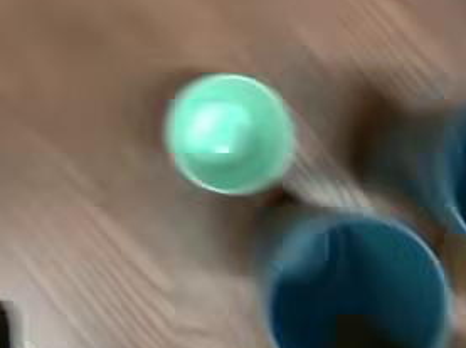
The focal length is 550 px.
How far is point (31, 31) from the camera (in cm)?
43.3
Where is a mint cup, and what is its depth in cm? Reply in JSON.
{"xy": [226, 133], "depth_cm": 39.3}
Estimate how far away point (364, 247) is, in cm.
32.7
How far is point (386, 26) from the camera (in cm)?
43.4
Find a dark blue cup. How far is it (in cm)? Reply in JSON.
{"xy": [360, 301], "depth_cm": 33.1}
